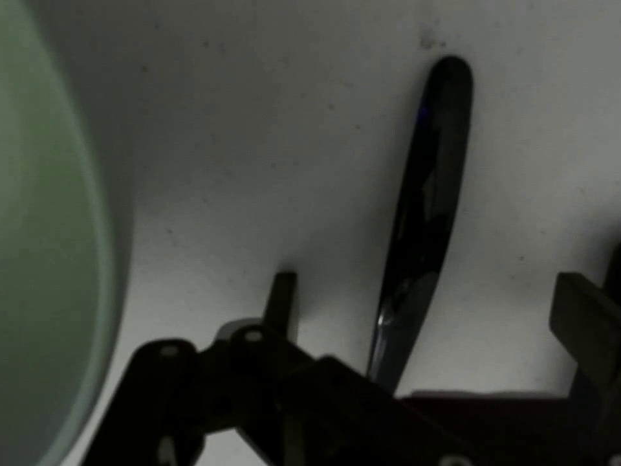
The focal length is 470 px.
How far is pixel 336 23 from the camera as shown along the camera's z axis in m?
0.13

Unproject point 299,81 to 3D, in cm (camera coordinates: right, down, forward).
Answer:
(-0.3, -4.4, 13.9)

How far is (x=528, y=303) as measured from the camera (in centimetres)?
17.6

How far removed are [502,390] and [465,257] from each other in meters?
0.07

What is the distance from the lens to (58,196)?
5.08 inches

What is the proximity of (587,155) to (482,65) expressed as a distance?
2.02 inches

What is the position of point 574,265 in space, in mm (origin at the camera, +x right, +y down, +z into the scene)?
(99, 12, 172)

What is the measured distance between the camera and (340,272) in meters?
0.16

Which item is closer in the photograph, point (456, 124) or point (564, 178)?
point (456, 124)

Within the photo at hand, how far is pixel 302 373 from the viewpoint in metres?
0.09

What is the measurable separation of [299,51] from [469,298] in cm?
10.5

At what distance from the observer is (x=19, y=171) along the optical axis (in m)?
0.13

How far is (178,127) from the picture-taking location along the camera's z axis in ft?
0.46

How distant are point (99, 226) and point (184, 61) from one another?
7.7 centimetres

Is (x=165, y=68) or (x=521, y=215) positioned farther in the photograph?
(x=521, y=215)

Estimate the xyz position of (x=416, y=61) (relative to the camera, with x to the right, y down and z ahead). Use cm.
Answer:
(3.2, -5.2, 14.1)

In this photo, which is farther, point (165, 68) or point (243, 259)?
point (243, 259)

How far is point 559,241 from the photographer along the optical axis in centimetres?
16.8

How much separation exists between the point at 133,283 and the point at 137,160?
41 mm

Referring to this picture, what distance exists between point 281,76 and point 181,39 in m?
0.03

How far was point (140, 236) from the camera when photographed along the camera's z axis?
0.15 meters
